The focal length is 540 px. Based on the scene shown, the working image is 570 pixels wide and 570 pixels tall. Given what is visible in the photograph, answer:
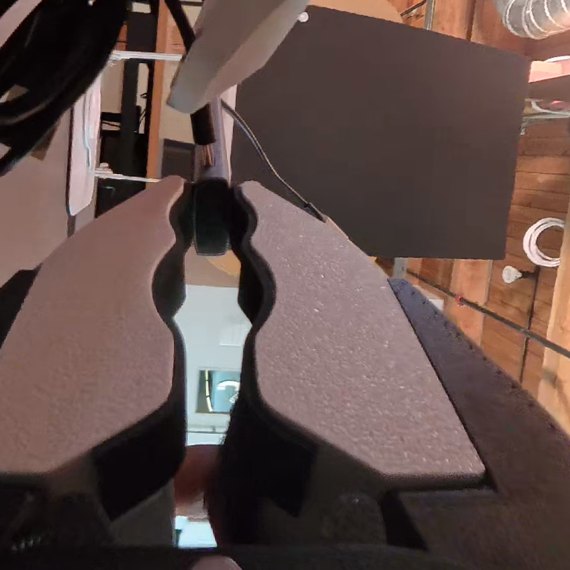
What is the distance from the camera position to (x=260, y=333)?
8.4 cm

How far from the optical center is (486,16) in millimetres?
4255

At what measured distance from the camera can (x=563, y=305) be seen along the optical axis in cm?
349.8

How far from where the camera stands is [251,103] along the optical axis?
57.6 cm

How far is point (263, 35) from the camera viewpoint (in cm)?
9.9

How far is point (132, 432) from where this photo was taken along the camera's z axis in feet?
0.23

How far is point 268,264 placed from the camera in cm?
9.8
